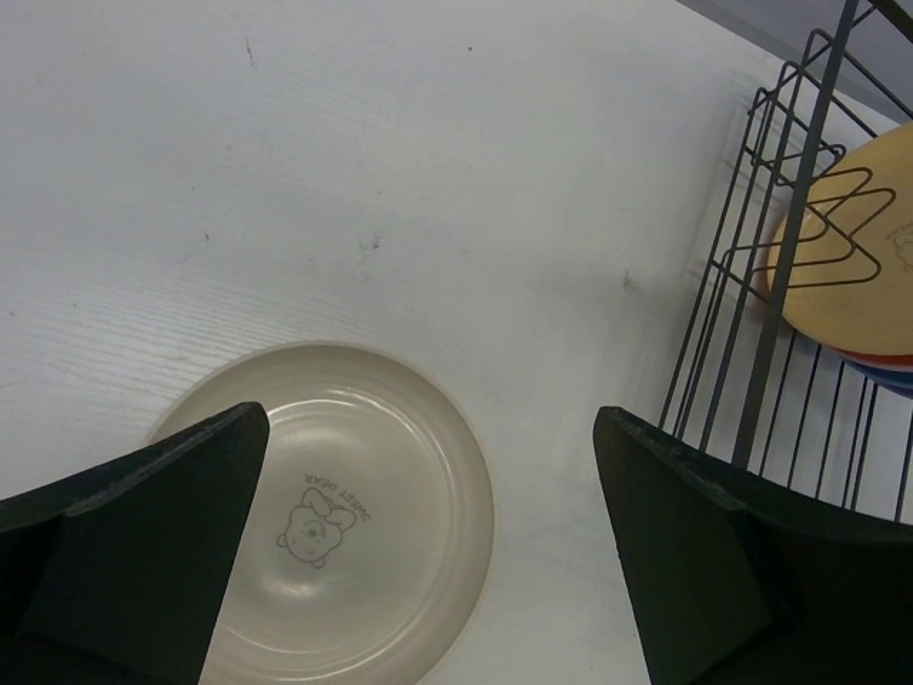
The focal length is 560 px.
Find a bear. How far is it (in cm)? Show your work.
Pixel: (315, 528)
Endpoints: (295, 557), (332, 503)
Apparent span = sqrt((332 - 295)^2 + (557 - 503)^2) = 65 px
Actual span: about 3.4 cm
Depth = focal length * actual span / apparent span = 560 * 3.4 / 65 = 29.3 cm
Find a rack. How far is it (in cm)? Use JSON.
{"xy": [728, 377], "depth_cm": 43.4}
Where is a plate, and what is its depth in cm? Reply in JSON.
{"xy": [850, 286], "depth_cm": 40.3}
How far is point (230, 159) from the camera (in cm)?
31.4
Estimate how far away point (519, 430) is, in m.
0.362
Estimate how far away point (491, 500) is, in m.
0.327
